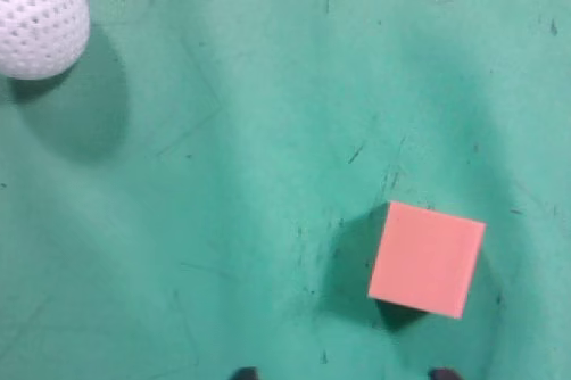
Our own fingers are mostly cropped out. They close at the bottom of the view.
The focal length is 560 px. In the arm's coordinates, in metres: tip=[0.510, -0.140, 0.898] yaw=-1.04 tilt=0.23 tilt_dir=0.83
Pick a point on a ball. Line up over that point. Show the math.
Ball: pixel (32, 34)
Where the gripper would land: (352, 276)
Offset right in the image ≈ -0.096 m
Offset up in the image ≈ 0.078 m
Image right, in the arm's axes = (cos(yaw), sin(yaw)) = (cos(-1.04), sin(-1.04)) = (0.506, -0.862)
Image up, in the arm's axes = (-sin(yaw), cos(yaw)) = (0.862, 0.506)
Move = offset right × image right + offset up × image up = -0.096 × (0.506, -0.862) + 0.078 × (0.862, 0.506) = (0.019, 0.122) m
Target = tip + move = (0.510, -0.140) + (0.019, 0.122) = (0.529, -0.018) m
Length of the move = √(0.019² + 0.122²) = 0.123 m
Already lined up (within 0.02 m)? 0.123 ≥ 0.02, so no
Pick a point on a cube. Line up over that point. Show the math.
Cube: pixel (427, 257)
Where the gripper would land: (352, 276)
Offset right in the image ≈ 0.023 m
Offset up in the image ≈ 0.013 m
Image right, in the arm's axes = (cos(yaw), sin(yaw)) = (cos(-1.04), sin(-1.04)) = (0.506, -0.862)
Image up, in the arm's axes = (-sin(yaw), cos(yaw)) = (0.862, 0.506)
Move = offset right × image right + offset up × image up = 0.023 × (0.506, -0.862) + 0.013 × (0.862, 0.506) = (0.023, -0.013) m
Target = tip + move = (0.510, -0.140) + (0.023, -0.013) = (0.533, -0.153) m
Length of the move = √(0.023² + (-0.013)²) = 0.026 m
Already lined up (within 0.02 m)? 0.026 ≥ 0.02, so no
